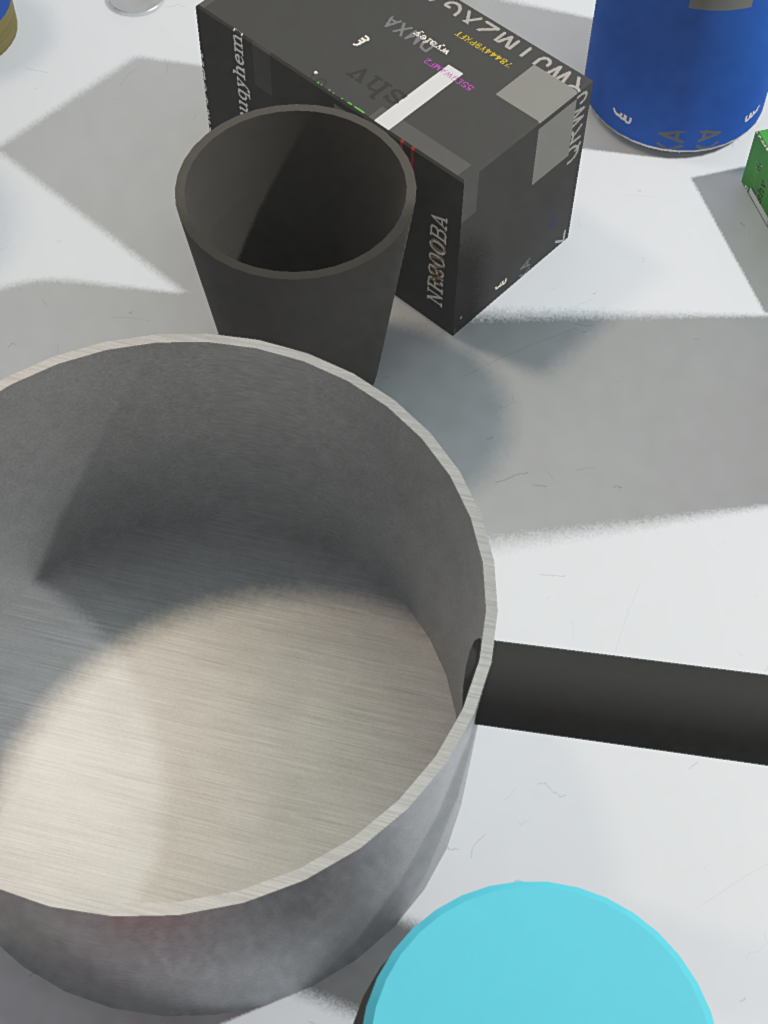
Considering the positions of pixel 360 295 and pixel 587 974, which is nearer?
pixel 587 974

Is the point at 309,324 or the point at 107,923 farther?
the point at 309,324

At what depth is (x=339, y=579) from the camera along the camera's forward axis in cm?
50.0

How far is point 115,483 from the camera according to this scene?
0.484 metres

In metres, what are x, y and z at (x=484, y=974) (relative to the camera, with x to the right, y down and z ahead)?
(0.020, 0.093, 0.306)

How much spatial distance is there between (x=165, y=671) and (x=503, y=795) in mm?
112

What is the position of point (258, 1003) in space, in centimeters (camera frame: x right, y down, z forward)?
(-3.5, 13.7, 42.6)

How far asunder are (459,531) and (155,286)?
0.207 metres

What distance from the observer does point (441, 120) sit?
0.509 metres

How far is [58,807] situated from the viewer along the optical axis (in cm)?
45.6

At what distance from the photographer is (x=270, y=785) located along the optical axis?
460 millimetres

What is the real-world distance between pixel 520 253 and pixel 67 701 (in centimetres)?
23.1

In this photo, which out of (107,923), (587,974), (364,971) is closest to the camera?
(587,974)

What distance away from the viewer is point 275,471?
48.3 cm

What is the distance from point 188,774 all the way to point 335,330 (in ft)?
0.480

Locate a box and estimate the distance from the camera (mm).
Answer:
(441, 109), 512 mm

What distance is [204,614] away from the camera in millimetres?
492

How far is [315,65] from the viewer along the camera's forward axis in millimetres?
523
